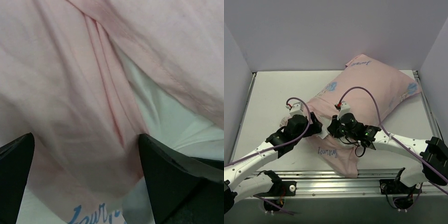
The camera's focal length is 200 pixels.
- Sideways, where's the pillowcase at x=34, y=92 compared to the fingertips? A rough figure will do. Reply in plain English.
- Roughly 0.04 m left.
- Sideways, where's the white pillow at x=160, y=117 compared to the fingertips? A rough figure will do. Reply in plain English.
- Roughly 0.06 m right.
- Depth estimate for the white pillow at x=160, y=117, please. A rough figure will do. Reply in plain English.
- Somewhere near 0.15 m.
